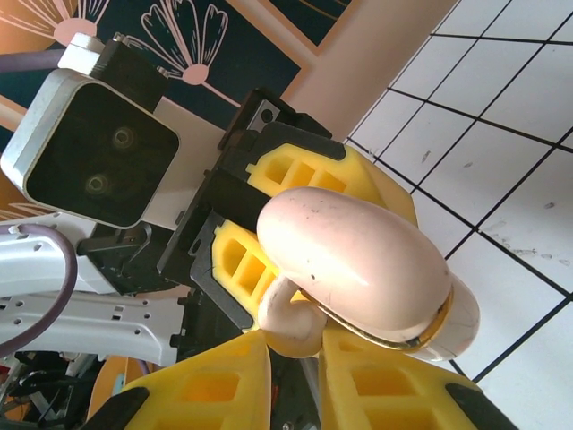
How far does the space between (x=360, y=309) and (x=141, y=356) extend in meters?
0.360

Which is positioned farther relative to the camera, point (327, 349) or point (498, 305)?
point (498, 305)

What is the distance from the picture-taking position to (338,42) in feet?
1.955

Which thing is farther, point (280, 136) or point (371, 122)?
point (371, 122)

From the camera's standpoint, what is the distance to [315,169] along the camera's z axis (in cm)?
11.9

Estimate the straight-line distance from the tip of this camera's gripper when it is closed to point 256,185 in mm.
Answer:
62

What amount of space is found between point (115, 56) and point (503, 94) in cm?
40.6

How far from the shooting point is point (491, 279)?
0.307m

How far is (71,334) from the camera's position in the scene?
1.125 feet

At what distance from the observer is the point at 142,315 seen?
364 millimetres

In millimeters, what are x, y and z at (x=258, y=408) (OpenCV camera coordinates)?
(-5, 34, 63)

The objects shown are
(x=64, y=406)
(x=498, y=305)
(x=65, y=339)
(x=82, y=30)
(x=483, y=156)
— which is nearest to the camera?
(x=498, y=305)

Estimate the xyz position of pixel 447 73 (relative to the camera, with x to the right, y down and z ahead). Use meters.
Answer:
(0.219, -0.197, 0.477)

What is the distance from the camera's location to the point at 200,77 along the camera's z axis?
57.0 centimetres

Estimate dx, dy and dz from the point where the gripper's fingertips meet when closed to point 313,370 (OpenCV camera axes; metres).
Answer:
(0.030, 0.144, 0.321)

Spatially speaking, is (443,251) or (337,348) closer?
(337,348)

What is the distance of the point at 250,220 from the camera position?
0.135 metres

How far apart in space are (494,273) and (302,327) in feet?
0.928

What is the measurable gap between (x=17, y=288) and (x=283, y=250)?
0.991 ft

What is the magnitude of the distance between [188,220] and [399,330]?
3.84 inches

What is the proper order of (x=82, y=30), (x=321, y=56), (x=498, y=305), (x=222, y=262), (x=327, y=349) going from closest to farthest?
(x=327, y=349)
(x=222, y=262)
(x=498, y=305)
(x=82, y=30)
(x=321, y=56)

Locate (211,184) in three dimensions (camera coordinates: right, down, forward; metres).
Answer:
(-0.030, -0.014, 0.141)

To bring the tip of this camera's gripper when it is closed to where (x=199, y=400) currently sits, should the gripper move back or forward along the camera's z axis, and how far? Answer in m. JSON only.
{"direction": "back", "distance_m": 0.027}

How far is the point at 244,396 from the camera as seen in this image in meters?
0.061

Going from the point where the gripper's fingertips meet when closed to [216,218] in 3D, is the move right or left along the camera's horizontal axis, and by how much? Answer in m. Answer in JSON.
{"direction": "left", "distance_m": 0.029}

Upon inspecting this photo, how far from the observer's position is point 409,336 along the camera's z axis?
2.76 inches

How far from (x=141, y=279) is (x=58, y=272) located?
0.065m
